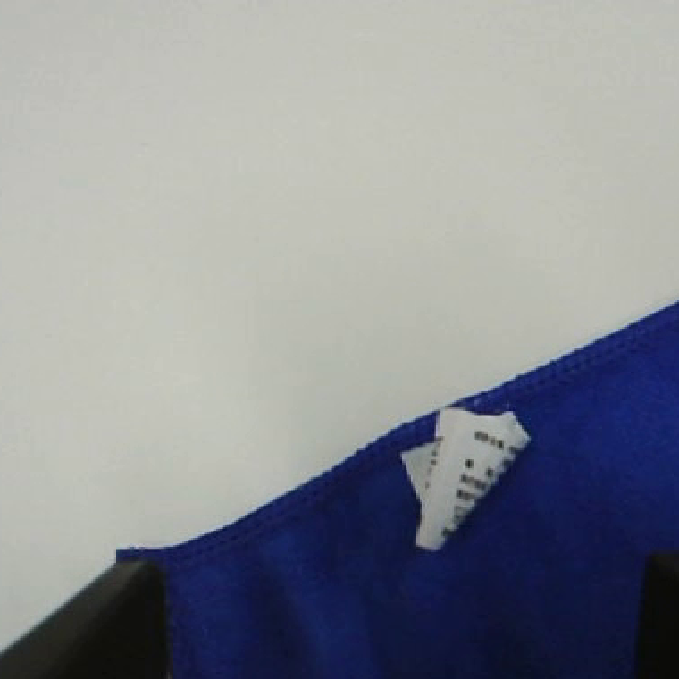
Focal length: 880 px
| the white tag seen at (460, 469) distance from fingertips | 5cm |
